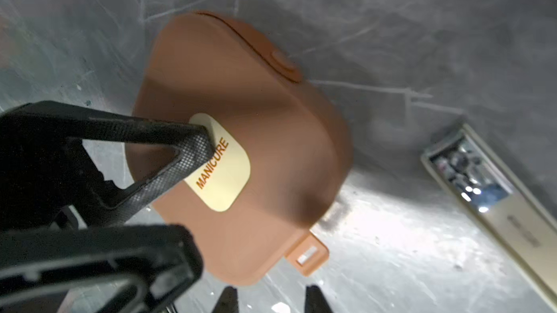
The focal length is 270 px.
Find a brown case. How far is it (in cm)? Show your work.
Position in the image: (254, 113)
Endpoints: (153, 49), (328, 258)
Size in the image = sqrt((328 - 153)^2 + (258 - 49)^2) = 273 px
True size: about 12.0 cm
Distance from the camera = focal length * true size / size in the image = 270 * 12.0 / 273 = 11.9 cm
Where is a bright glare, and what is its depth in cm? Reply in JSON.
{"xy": [386, 230], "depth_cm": 12.3}
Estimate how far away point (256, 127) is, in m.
0.112
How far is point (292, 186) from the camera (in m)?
0.113
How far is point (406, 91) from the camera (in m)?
0.105
